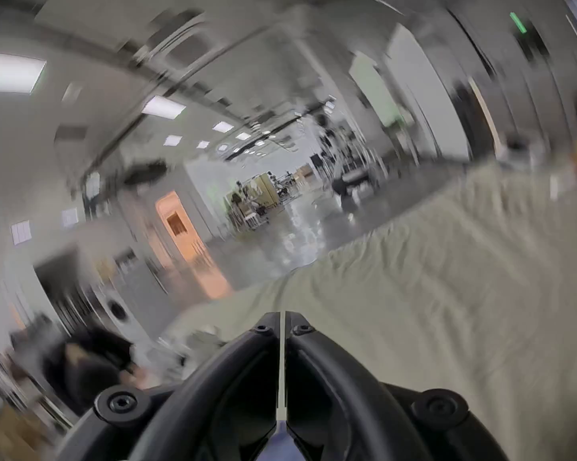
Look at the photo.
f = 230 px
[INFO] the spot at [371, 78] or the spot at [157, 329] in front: the spot at [157, 329]
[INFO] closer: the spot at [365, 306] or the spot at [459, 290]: the spot at [459, 290]
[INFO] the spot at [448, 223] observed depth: 65.9 cm
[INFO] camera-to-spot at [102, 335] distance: 61.1 cm
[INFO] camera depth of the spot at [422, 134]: 316.5 cm
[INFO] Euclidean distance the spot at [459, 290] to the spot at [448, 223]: 34.2 cm
